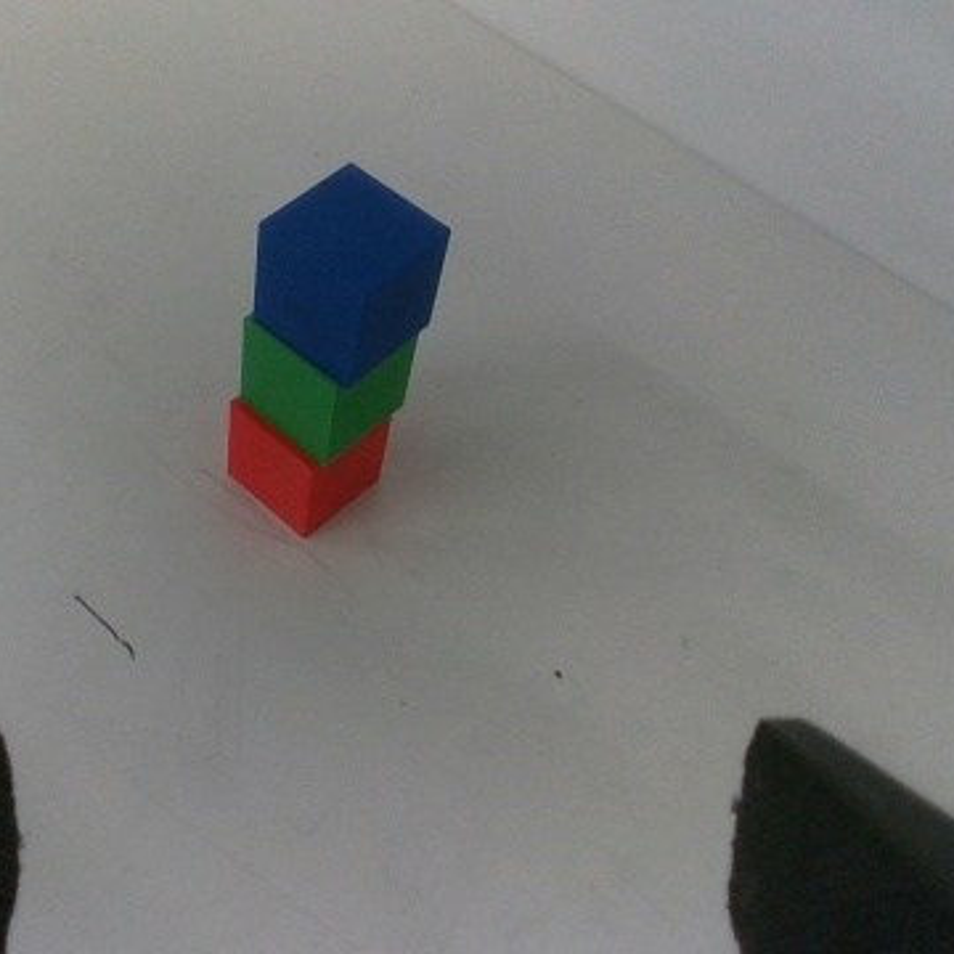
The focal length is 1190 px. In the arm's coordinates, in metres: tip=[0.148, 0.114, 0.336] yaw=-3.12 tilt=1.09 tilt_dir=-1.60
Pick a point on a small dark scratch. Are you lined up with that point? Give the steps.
Small dark scratch: at (117, 637)
Spot straight below the gripper: below the picture
Error right in the picture ≈ -0.058 m
Error up in the picture ≈ 0.221 m
Picture right, in the arm's axes = (cos(yaw), sin(yaw)) = (cos(-3.12), sin(-3.12)) = (-1.000, -0.022)
Picture up, in the arm's axes = (-sin(yaw), cos(yaw)) = (0.022, -1.000)
Move = error right * picture right + error up * picture up = -0.058 * (-1.000, -0.022) + 0.221 * (0.022, -1.000) = (0.063, -0.220) m
Goal = tip + move = (0.148, 0.114) + (0.063, -0.220) = (0.211, -0.106) m
Distance to move = sqrt(0.063^2 + (-0.220)^2) = 0.229 m
Lined up (within 0.02 m)? 0.229 >= 0.02, so no
